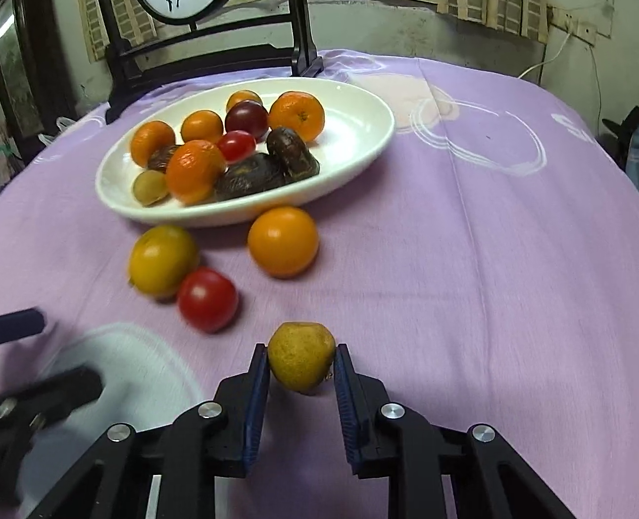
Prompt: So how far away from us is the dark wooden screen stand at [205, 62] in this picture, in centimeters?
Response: About 39.0 centimeters.

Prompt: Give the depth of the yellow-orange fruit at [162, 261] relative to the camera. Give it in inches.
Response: 5.4 inches or so.

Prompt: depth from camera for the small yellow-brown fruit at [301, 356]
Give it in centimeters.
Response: Roughly 10.5 centimeters from the viewpoint.

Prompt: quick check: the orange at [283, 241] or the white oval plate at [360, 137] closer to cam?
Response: The orange sits closer.

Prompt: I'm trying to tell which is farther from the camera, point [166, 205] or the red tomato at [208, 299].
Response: It's point [166, 205].

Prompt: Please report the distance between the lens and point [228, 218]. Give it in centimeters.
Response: Looks like 16.0 centimeters.

